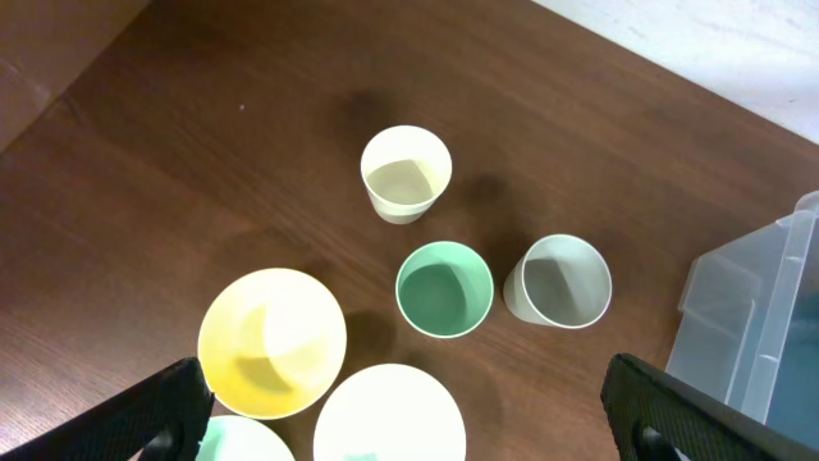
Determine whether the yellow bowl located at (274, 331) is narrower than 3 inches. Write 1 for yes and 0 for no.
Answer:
0
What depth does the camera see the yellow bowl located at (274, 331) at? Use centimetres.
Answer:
38.7
